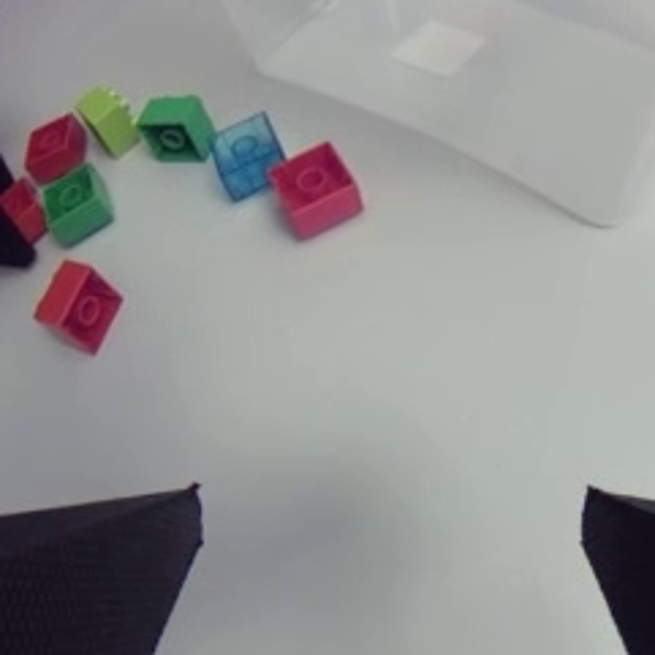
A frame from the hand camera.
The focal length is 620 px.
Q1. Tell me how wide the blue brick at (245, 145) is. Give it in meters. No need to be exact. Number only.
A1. 0.03

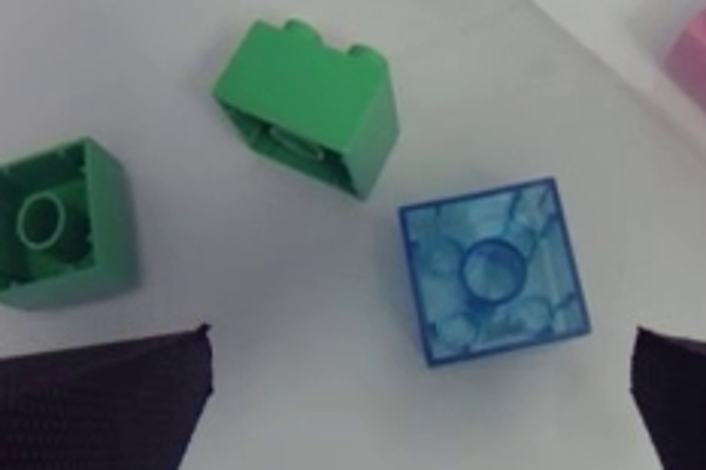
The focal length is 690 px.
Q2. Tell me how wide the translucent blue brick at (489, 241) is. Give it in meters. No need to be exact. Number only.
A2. 0.03

